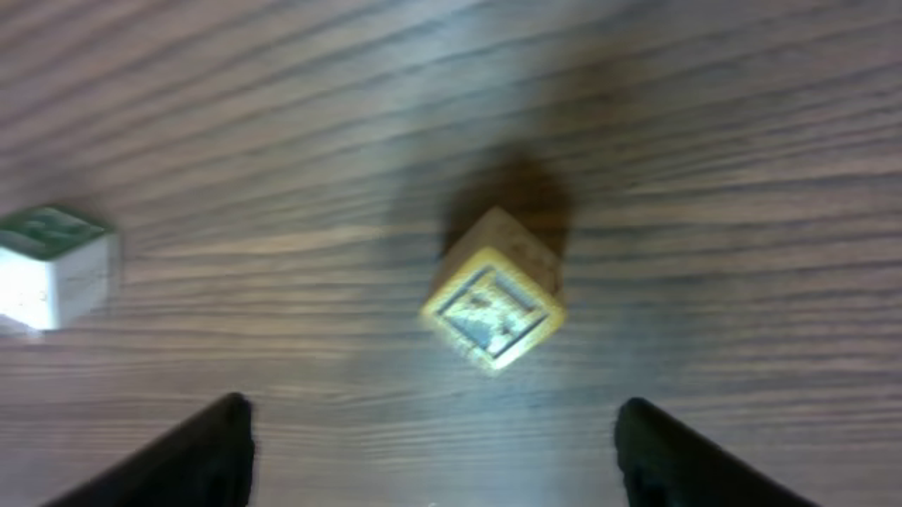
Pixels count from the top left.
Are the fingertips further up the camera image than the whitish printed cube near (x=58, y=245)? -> No.
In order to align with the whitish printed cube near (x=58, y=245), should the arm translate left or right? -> That's left.
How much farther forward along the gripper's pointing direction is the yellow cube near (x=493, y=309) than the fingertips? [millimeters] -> 34 millimeters from the fingertips.
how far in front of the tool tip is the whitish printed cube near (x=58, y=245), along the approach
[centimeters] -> Close to 7.2 centimeters.
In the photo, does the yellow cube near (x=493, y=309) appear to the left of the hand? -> No
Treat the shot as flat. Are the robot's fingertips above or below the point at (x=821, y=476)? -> The robot's fingertips appear above the point at (x=821, y=476) in the shot.
